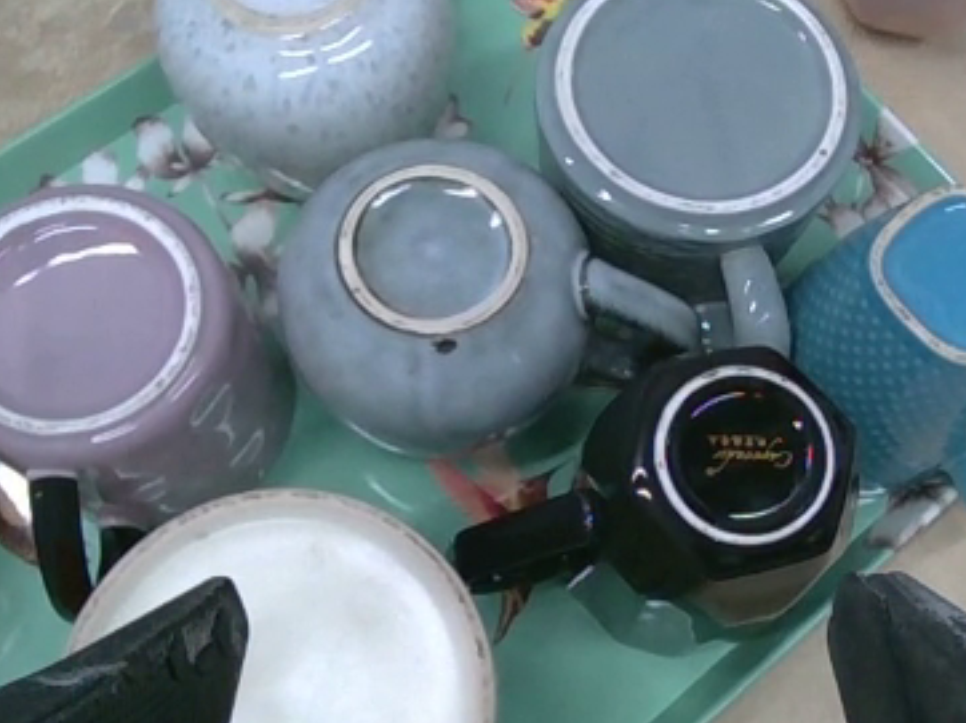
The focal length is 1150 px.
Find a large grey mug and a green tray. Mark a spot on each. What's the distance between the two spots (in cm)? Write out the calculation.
Large grey mug: pixel (695, 76), depth ≈ 35.6 cm
Green tray: pixel (609, 702), depth ≈ 38.0 cm
Gap in the image plane ≈ 20.2 cm
Depth gap = 38.0 - 35.6 = 2.4 cm
Distance = sqrt(gap in the image plane^2 + depth gap^2) = sqrt(20.2^2 + 2.4^2) = 20.3 cm
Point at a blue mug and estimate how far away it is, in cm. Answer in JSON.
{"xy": [924, 302], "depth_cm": 31.6}
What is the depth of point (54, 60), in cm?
43.2
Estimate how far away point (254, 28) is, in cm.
34.2
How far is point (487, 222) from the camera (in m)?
0.329
